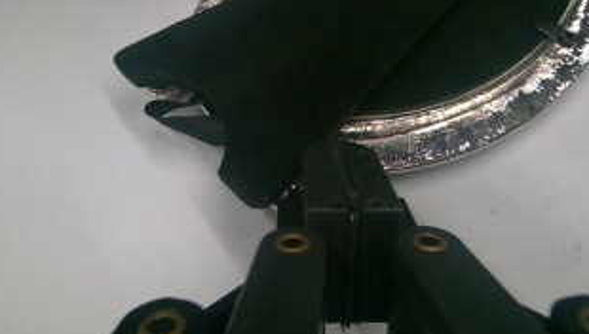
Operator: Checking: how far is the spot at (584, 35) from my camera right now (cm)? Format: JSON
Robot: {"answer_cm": 10.4}
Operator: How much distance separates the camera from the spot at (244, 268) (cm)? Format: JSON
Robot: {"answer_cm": 10.6}
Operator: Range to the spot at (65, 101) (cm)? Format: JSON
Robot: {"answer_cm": 13.3}
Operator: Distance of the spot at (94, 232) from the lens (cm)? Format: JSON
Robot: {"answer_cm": 11.2}
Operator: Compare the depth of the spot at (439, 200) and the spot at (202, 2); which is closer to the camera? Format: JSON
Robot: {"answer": "spot at (439, 200)"}
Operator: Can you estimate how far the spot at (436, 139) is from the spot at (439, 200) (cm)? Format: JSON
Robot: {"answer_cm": 2.3}
